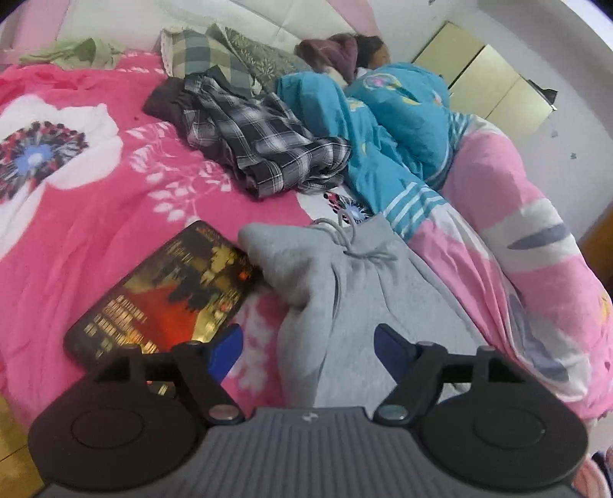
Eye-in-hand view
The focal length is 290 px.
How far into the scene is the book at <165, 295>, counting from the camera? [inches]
I'd say 6.8 inches.

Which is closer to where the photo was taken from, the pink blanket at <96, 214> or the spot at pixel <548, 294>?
That's the pink blanket at <96, 214>.

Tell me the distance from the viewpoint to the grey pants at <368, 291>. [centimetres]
Roughly 30.8 centimetres from the viewpoint.

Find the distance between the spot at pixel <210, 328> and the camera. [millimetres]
Looks like 180 millimetres.

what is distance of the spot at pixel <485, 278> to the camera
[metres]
0.483 metres or so.

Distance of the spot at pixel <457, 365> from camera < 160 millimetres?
yes

